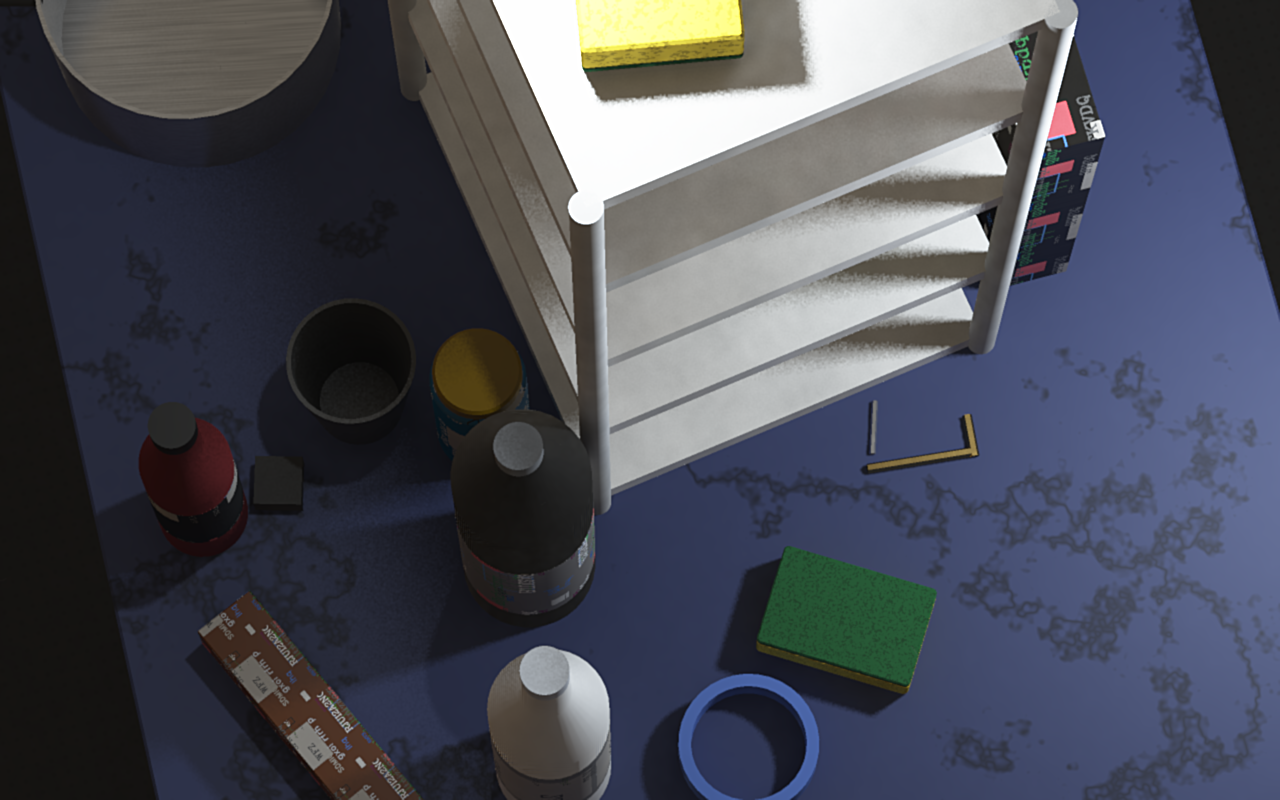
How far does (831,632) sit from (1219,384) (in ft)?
1.046

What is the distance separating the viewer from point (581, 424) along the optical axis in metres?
3.106

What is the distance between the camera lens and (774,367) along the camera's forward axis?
3328 millimetres

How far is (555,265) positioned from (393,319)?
26.3cm

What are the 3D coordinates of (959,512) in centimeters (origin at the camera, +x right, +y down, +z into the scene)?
(21.3, 7.5, 332.0)

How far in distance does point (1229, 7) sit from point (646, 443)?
121.1cm

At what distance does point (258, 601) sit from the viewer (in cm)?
326.7

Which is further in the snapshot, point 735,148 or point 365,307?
point 365,307

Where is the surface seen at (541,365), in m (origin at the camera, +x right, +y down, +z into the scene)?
(-0.066, -0.023, 3.328)

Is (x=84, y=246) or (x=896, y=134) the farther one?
(x=84, y=246)

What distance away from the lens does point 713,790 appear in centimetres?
324.7

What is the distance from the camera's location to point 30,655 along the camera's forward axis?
165.28 inches

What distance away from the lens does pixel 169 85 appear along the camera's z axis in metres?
3.394

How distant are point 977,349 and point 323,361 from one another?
43.8cm

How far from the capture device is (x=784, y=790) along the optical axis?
3.247 metres

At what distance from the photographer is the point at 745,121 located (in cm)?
269.5
